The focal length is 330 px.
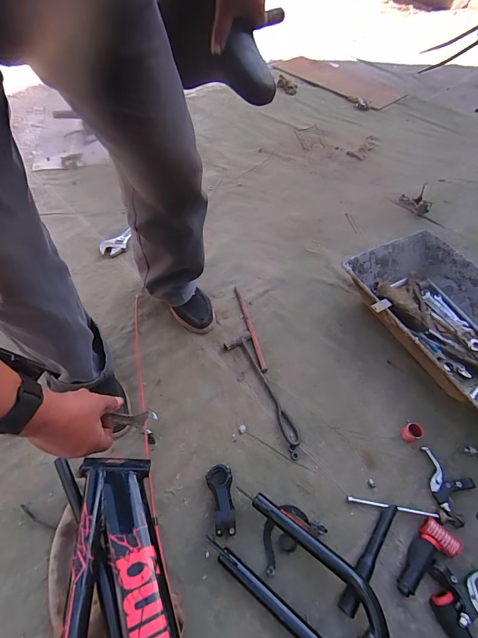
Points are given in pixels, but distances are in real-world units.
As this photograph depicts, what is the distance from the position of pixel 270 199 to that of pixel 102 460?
101.7cm

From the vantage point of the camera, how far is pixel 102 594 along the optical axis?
51.7 cm

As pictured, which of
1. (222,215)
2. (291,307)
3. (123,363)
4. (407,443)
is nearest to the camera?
(407,443)

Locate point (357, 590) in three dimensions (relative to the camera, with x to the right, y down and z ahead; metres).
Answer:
(0.188, 0.432, 0.528)

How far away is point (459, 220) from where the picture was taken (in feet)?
3.75

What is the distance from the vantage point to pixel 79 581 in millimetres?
502

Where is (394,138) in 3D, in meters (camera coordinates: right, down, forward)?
(0.706, -0.816, 1.505)

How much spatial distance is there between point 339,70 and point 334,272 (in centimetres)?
153.4

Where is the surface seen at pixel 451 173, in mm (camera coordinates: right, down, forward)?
(869, -593, 1356)

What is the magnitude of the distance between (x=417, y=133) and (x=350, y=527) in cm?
170.6

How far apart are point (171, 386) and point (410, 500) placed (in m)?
0.55

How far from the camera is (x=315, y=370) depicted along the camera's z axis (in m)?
0.80

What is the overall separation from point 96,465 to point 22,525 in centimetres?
18.6

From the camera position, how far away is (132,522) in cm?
57.7

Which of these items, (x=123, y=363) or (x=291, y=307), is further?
(x=291, y=307)

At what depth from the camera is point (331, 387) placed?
2.535 feet

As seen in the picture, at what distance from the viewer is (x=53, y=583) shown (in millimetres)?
548

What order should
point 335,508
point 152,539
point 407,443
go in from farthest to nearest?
1. point 407,443
2. point 335,508
3. point 152,539

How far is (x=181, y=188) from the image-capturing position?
0.56 metres

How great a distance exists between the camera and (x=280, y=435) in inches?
28.50

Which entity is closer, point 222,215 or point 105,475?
point 105,475

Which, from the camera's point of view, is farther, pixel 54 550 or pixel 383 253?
pixel 383 253

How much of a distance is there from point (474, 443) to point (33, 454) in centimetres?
91.9
